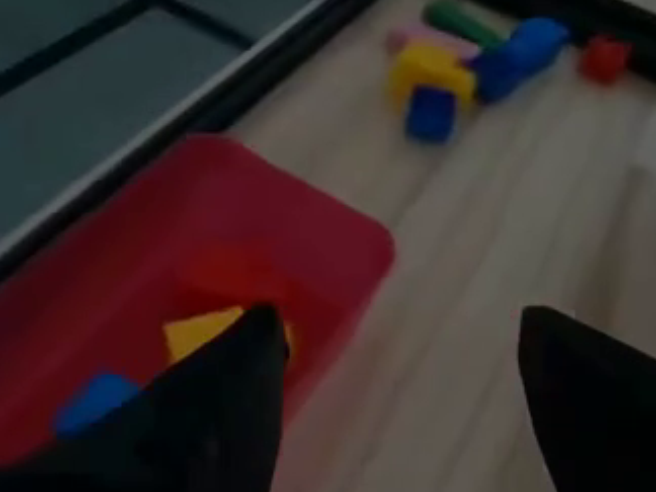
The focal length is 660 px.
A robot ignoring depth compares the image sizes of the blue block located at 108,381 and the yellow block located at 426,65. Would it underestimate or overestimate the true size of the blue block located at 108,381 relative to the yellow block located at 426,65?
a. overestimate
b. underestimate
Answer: a.
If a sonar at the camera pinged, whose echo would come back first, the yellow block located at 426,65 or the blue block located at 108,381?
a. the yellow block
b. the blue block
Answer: b.
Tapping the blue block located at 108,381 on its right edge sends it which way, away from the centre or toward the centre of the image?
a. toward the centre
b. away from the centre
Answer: b.
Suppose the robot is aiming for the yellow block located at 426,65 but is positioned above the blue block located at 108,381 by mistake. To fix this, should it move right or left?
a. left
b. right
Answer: b.
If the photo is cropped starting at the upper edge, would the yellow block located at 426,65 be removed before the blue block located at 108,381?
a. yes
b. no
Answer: a.
